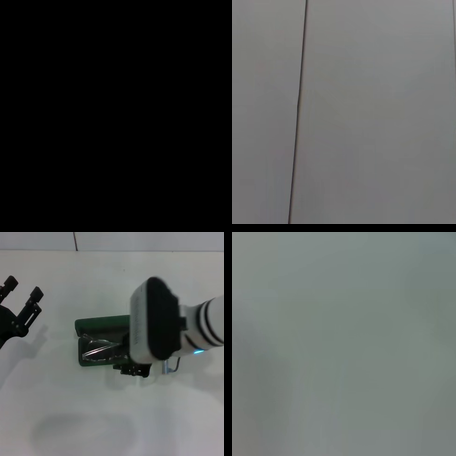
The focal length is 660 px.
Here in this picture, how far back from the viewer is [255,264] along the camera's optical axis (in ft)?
1.013

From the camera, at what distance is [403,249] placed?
331mm

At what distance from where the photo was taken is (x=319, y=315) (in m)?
0.299

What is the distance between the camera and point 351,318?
303mm

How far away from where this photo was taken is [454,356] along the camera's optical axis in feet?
0.989

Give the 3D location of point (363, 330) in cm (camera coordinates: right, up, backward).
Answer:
(0.9, 0.6, -30.0)

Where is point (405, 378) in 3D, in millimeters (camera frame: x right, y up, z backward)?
(27, -15, -291)

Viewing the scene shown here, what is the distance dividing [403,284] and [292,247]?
5.5cm

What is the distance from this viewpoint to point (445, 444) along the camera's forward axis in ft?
0.906

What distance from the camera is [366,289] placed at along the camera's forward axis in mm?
313

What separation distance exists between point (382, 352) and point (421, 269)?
0.054 m

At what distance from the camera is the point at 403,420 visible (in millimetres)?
279

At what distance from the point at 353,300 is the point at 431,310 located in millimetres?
38

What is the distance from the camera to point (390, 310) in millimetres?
309

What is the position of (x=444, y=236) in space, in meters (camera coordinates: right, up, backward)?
(0.052, 0.056, -0.341)
